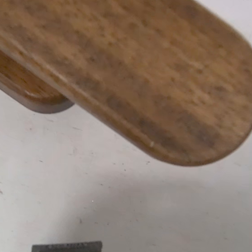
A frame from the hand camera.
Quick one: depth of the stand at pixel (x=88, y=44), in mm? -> about 115mm
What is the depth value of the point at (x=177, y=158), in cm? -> about 11.3cm
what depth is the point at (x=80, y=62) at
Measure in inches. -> about 4.5in
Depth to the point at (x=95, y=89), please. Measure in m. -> about 0.113m
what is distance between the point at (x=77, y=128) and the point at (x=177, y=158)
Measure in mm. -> about 88mm
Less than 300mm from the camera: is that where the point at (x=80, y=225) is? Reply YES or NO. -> YES
